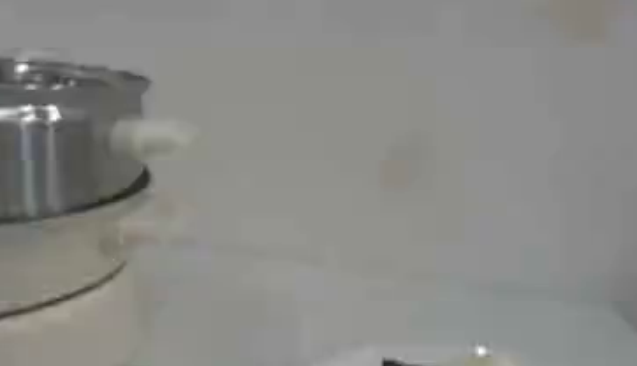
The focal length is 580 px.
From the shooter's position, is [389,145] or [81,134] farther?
[389,145]

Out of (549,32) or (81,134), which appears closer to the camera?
(81,134)

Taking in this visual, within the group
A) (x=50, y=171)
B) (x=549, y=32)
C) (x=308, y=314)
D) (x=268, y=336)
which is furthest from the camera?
(x=549, y=32)

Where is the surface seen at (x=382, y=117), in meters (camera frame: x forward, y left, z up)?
(0.692, -0.071, 0.075)

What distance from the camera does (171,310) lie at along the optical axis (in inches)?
22.86

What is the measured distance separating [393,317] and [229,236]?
0.239 metres

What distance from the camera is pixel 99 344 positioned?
36.7 cm

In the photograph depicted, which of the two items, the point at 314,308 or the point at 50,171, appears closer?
the point at 50,171

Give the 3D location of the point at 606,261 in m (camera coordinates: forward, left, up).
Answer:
(0.727, -0.340, -0.096)

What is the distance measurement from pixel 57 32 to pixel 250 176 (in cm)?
30.2

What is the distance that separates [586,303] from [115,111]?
0.585 metres

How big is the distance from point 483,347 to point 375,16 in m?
0.370

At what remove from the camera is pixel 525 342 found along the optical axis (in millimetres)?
575

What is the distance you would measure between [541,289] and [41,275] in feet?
1.975

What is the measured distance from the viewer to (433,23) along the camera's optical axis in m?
0.670

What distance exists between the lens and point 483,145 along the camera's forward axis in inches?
27.47

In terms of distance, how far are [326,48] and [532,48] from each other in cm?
22.3

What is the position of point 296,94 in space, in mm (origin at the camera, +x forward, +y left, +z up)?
(690, 29, 103)

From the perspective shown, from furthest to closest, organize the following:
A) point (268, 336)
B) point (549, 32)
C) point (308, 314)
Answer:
point (549, 32), point (308, 314), point (268, 336)

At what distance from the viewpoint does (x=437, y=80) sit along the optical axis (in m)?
0.683

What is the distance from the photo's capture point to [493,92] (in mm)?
685

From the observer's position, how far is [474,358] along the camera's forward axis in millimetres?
492

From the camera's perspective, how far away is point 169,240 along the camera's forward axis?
28.99 inches
